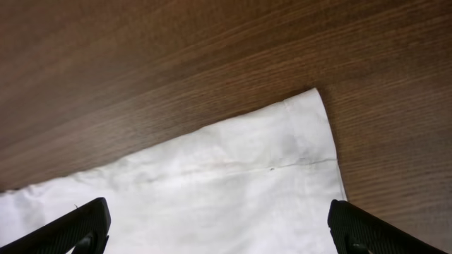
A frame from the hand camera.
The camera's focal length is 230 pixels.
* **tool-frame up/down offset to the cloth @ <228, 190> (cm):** 6 down
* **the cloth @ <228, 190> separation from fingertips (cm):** 10
